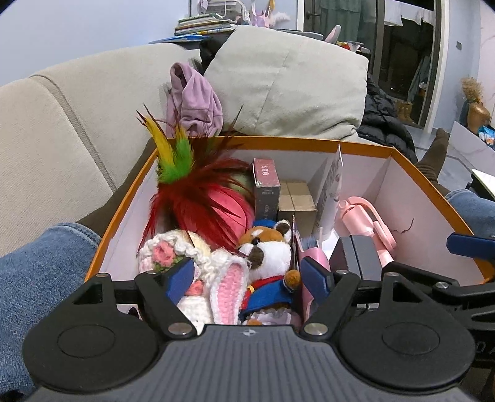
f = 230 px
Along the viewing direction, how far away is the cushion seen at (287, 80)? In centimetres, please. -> About 47.9 cm.
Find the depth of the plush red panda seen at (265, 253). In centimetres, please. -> That's 18.3 cm.
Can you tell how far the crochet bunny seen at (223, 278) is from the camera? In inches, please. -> Somewhere near 6.2 in.
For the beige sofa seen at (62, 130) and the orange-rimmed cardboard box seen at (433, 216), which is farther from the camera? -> The beige sofa is further away.
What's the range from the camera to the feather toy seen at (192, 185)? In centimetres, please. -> Around 22.9 cm.
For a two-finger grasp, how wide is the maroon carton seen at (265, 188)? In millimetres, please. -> Maybe 25 mm.
